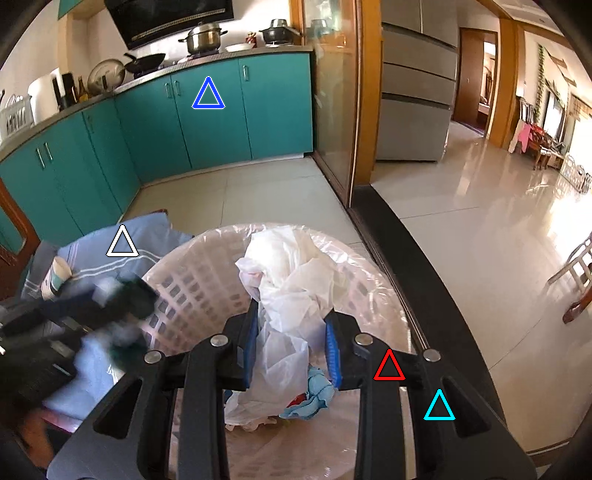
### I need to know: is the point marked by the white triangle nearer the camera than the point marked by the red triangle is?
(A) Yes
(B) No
B

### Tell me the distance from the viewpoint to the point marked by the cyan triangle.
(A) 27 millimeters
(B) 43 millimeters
B

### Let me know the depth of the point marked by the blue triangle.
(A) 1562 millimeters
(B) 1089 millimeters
B

